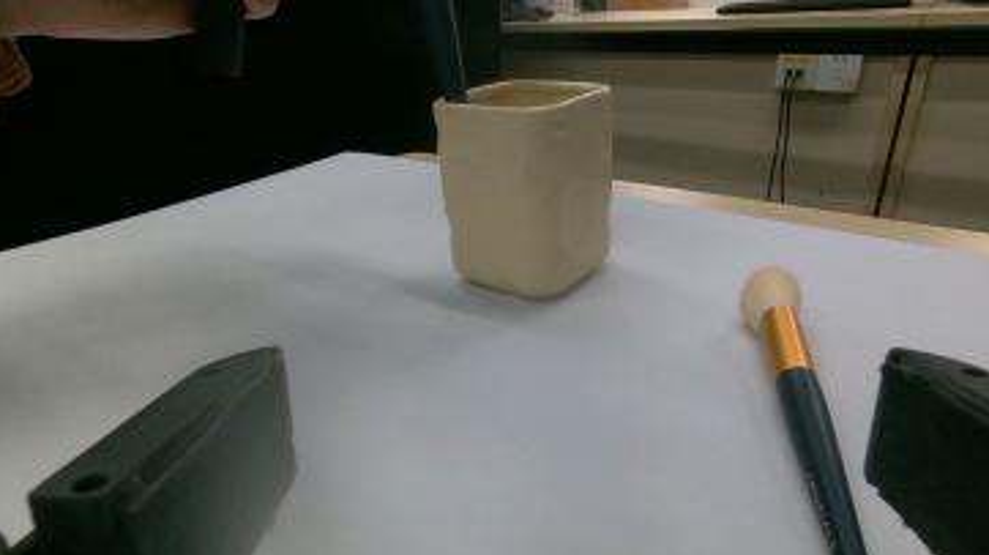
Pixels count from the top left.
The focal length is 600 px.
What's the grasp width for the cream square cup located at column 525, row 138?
I'd put it at 0.096m.
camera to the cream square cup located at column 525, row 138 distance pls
The cream square cup located at column 525, row 138 sits about 0.293m away.
